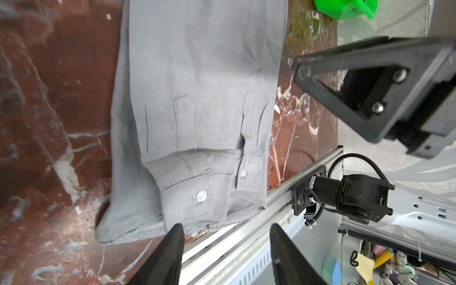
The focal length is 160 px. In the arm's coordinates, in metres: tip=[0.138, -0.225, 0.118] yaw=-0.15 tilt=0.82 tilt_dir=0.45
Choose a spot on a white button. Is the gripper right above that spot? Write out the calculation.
White button: at (201, 196)
Going straight down, the gripper lands at: (173, 197)
Error right in the image: about 0.034 m
Error up in the image: about -0.008 m
Image right, in the arm's axes = (cos(yaw), sin(yaw)) = (cos(-0.15), sin(-0.15)) = (0.989, -0.149)
Image up, in the arm's axes = (-sin(yaw), cos(yaw)) = (0.149, 0.989)
Move = error right * image right + error up * image up = 0.034 * (0.989, -0.149) + (-0.008) * (0.149, 0.989) = (0.032, -0.013) m
New position = tip + move = (0.138, -0.225) + (0.032, -0.013) = (0.170, -0.238) m
Length of the move = sqrt(0.032^2 + (-0.013)^2) = 0.035 m
Lined up (within 0.02 m)? 0.035 >= 0.02, so no
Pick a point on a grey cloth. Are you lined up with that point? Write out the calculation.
Grey cloth: at (201, 60)
Going straight down, the gripper lands at: (173, 197)
Error right in the image: about 0.052 m
Error up in the image: about 0.139 m
Image right, in the arm's axes = (cos(yaw), sin(yaw)) = (cos(-0.15), sin(-0.15)) = (0.989, -0.149)
Image up, in the arm's axes = (-sin(yaw), cos(yaw)) = (0.149, 0.989)
Move = error right * image right + error up * image up = 0.052 * (0.989, -0.149) + 0.139 * (0.149, 0.989) = (0.072, 0.130) m
New position = tip + move = (0.138, -0.225) + (0.072, 0.130) = (0.210, -0.095) m
Length of the move = sqrt(0.072^2 + 0.130^2) = 0.149 m
Lined up (within 0.02 m)? 0.149 >= 0.02, so no
